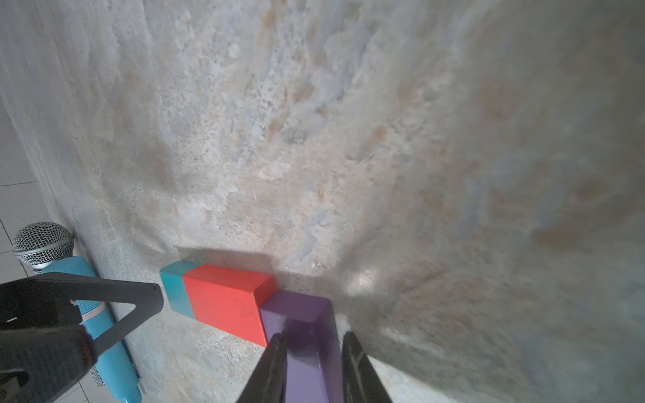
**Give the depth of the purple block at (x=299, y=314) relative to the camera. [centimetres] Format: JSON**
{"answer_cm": 9.4}

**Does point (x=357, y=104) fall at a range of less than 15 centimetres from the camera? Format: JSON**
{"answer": true}

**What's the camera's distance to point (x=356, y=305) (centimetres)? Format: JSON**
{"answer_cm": 9.5}

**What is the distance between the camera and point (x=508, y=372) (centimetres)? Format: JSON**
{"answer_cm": 7.1}

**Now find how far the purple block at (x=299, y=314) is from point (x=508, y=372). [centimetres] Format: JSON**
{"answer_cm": 7.1}

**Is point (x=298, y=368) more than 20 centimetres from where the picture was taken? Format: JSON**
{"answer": false}

